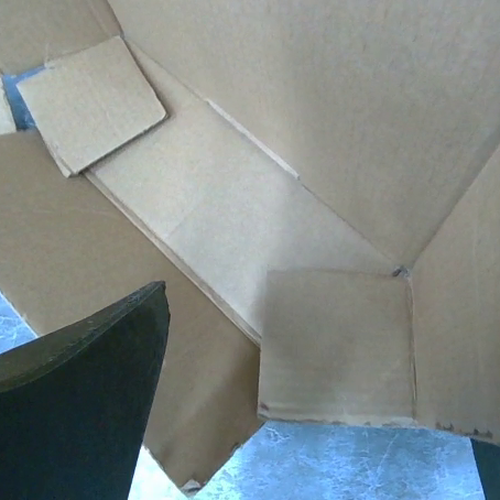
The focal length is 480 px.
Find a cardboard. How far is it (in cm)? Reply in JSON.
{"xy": [89, 97], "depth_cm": 22.6}
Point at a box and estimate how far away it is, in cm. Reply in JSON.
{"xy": [271, 186], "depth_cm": 20.8}
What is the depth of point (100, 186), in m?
0.218
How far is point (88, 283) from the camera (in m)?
0.178
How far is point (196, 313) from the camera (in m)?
0.188
